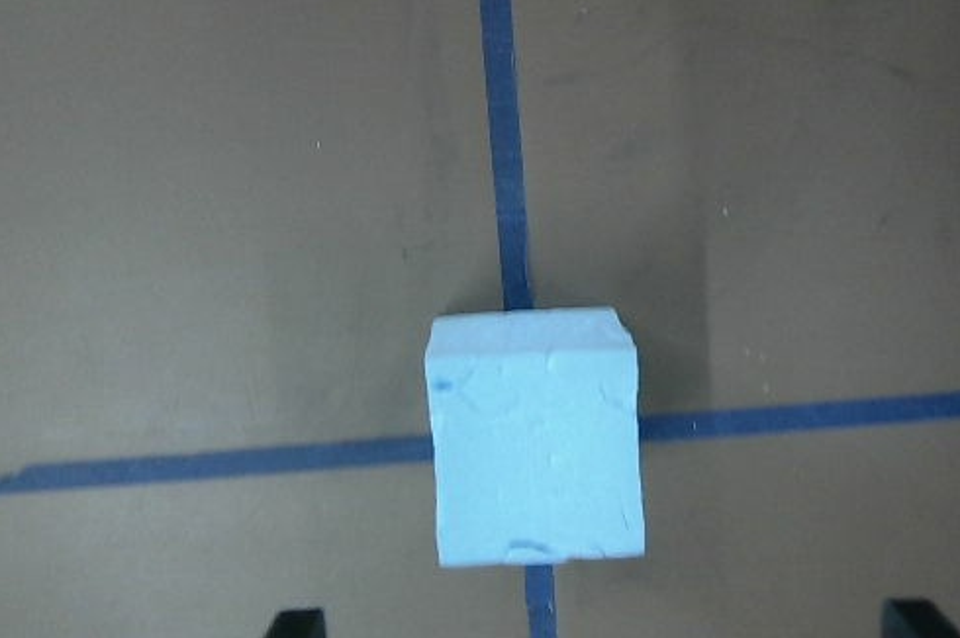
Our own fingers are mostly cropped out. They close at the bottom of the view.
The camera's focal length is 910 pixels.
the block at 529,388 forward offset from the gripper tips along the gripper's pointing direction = 9.4 centimetres
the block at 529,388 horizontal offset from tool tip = 1.2 centimetres left
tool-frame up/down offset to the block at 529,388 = 2.2 centimetres up
